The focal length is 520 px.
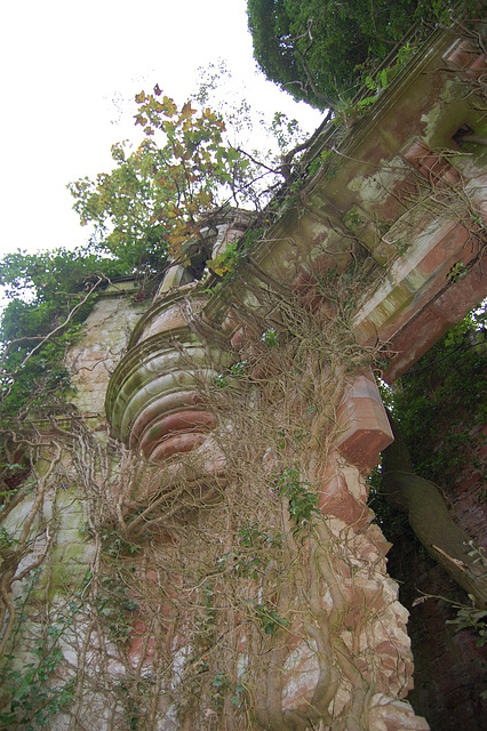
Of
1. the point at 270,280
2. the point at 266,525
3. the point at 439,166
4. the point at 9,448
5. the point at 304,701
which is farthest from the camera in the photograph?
the point at 9,448

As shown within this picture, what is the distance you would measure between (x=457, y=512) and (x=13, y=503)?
5.58 m

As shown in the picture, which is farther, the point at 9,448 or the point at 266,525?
the point at 9,448

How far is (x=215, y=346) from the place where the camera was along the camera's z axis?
17.9 ft

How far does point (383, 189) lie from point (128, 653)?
436 cm

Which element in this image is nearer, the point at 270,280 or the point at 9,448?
the point at 270,280

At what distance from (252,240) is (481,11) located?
2.50 metres

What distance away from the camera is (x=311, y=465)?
3.53 metres

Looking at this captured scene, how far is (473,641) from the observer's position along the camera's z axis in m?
5.89

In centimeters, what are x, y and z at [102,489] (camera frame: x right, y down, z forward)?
(-138, 121, 506)

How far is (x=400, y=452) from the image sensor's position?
687cm

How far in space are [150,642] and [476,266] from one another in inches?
156

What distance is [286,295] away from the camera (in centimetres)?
496

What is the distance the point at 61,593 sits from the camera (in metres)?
4.77

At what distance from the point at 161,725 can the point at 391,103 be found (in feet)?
15.9

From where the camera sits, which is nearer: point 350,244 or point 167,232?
point 350,244

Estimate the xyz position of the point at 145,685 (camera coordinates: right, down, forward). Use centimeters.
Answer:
(-67, 220, 356)

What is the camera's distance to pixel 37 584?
4844 millimetres

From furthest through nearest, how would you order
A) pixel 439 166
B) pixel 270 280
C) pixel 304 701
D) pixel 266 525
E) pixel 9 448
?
pixel 9 448 → pixel 270 280 → pixel 439 166 → pixel 266 525 → pixel 304 701

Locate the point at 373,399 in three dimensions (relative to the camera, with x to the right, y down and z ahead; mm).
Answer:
(934, 243, 3732)

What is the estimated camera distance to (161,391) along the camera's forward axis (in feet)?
17.8

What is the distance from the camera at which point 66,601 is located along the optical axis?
451 centimetres

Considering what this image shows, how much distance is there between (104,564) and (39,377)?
3.86m
